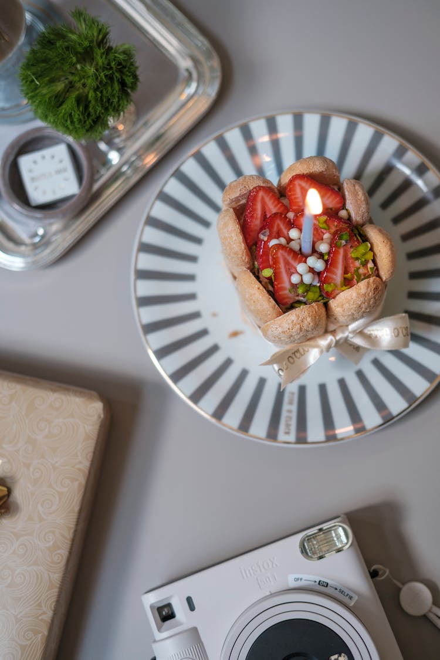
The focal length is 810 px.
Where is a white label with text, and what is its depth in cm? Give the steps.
Pixel: (322, 586)
Endpoints: (287, 576), (356, 598)
Size in the image = sqrt((356 - 287)^2 + (598 - 576)^2) = 72 px
Actual size ≈ 4.5 cm
Depth = focal length * actual size / size in the image = 810 * 4.5 / 72 = 50.6 cm
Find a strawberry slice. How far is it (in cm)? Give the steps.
Pixel: (345, 263)
Endpoints: (329, 297), (358, 238)
Size in the image = sqrt((358 - 329)^2 + (297 - 238)^2) = 66 px
Actual size ≈ 3.7 cm
Depth = focal length * actual size / size in the image = 810 * 3.7 / 66 = 45.4 cm
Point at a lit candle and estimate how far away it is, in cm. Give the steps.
Pixel: (308, 220)
Endpoints: (305, 254), (314, 188)
Size in the image = sqrt((314 - 305)^2 + (254 - 188)^2) = 67 px
Actual size ≈ 3.7 cm
Depth = focal length * actual size / size in the image = 810 * 3.7 / 67 = 44.7 cm
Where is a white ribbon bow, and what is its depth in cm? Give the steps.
Pixel: (344, 344)
Endpoints: (263, 364), (409, 325)
Size in the image = sqrt((409 - 263)^2 + (364 - 325)^2) = 151 px
Actual size ≈ 9.0 cm
Depth = focal length * actual size / size in the image = 810 * 9.0 / 151 = 48.3 cm
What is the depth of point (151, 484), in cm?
55.1
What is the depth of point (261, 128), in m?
0.54
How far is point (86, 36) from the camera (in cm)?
50.7
